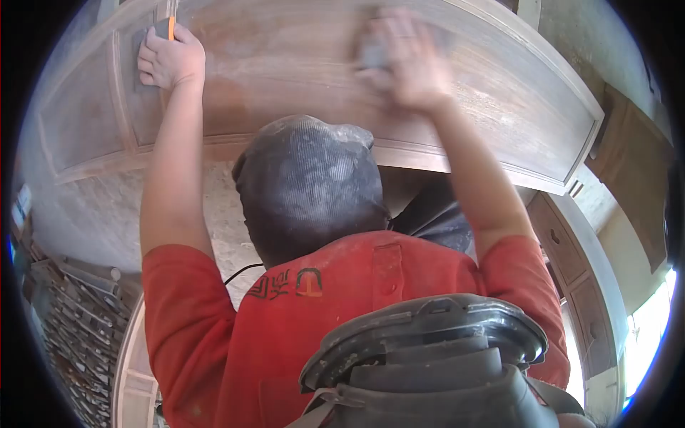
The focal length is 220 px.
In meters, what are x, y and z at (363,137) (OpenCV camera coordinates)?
(0.020, -0.093, 0.250)

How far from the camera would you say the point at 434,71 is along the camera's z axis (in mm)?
244

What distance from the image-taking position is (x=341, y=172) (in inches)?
8.04

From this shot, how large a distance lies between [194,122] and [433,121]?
0.328m

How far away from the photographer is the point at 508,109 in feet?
0.994

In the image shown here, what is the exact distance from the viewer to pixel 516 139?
0.352 metres

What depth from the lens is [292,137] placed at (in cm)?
18.5

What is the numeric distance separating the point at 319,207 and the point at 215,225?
65.1 centimetres

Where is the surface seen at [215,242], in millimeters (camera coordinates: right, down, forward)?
(-517, 102, 745)

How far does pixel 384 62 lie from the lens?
0.241m

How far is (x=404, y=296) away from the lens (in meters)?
0.174

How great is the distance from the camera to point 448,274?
180 millimetres

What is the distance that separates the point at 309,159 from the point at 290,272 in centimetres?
10.3

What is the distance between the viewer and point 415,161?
1.235 ft

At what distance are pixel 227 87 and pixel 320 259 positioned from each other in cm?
28.6

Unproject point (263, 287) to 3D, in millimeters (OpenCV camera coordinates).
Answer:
(-78, 67, 187)
